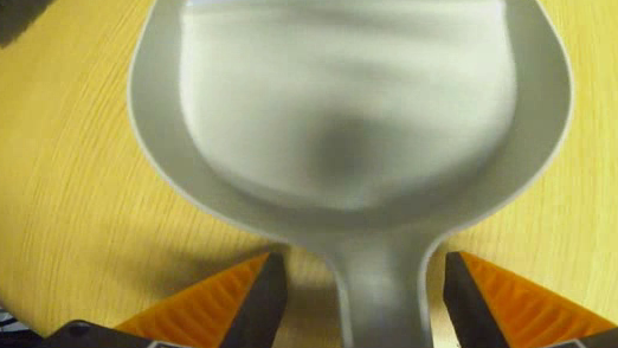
Question: Which lies at a shorter distance from the camera: the point at (73,10) or the point at (425,36)?
A) the point at (73,10)
B) the point at (425,36)
Answer: B) the point at (425,36)

Question: What's the distance between the grey dustpan at (346,91) and the point at (288,57)?
A) 21 millimeters
B) 39 millimeters
C) 11 millimeters
D) 71 millimeters
Answer: B) 39 millimeters

Question: Need depth of the grey dustpan at (346,91) from the camera.
A) 129 millimeters
B) 189 millimeters
Answer: B) 189 millimeters

Question: Is the point at (288,57) nearer than 100 millimeters to the camera or not?
A) Yes
B) No
Answer: B) No

Question: How far apart are the point at (500,131) and the point at (438,145) in real space, point to point?
A) 34 millimeters
B) 49 millimeters
Answer: A) 34 millimeters

Question: What's the distance from my viewpoint to the point at (489,224)?
A) 175 millimeters
B) 106 millimeters
Answer: A) 175 millimeters

Question: Does the point at (500,131) fall at a range of less than 300 millimeters from the camera?
A) No
B) Yes
Answer: B) Yes

